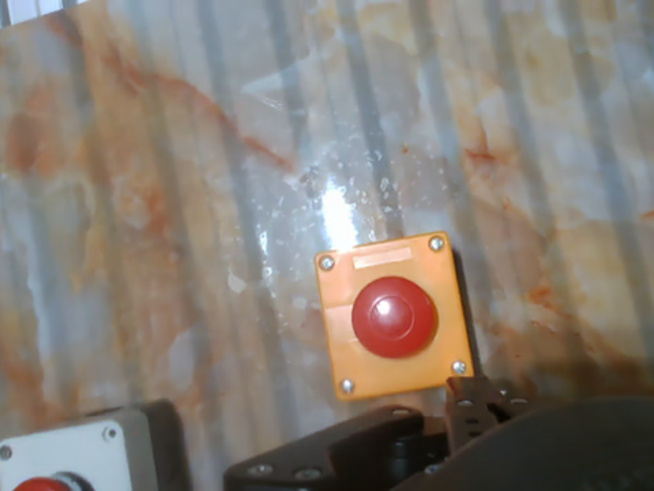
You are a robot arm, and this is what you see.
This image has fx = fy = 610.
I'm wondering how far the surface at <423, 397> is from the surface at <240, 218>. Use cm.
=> 16.0 cm
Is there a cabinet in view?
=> No
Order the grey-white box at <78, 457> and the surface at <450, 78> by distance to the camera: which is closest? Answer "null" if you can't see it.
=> The grey-white box at <78, 457>
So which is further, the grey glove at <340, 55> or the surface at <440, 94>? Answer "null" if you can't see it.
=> null
